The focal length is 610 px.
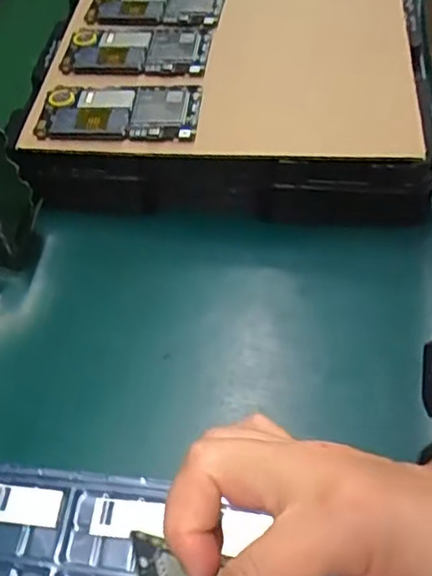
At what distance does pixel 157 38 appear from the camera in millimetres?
548

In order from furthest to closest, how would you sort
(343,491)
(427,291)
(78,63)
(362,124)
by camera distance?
(362,124) > (78,63) > (427,291) > (343,491)

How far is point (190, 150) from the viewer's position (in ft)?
1.51

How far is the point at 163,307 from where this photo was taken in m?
0.44

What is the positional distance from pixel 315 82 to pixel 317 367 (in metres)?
0.49

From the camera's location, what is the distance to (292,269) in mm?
468

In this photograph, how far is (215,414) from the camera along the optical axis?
15.40 inches

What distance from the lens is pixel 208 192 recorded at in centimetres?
47.9

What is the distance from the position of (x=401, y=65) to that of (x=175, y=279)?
0.48m

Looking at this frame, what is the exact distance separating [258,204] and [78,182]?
0.14 m

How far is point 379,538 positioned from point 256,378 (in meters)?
0.23

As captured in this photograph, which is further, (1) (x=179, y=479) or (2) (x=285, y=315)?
(2) (x=285, y=315)

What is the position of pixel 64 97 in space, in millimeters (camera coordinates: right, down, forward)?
(-122, -152, 496)

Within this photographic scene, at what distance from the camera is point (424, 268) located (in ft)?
1.53

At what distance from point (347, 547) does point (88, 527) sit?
20.2 cm

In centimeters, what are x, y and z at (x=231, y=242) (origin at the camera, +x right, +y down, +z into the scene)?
(1.2, -3.5, 48.1)

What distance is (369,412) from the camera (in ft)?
1.32

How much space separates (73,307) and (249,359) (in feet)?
0.43

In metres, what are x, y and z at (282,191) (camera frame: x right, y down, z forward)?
(0.049, -0.072, 0.474)

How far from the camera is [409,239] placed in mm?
481

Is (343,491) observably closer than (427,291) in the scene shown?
Yes

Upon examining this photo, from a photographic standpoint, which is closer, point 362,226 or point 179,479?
point 179,479

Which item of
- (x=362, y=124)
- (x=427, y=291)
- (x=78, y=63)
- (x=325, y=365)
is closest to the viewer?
(x=325, y=365)
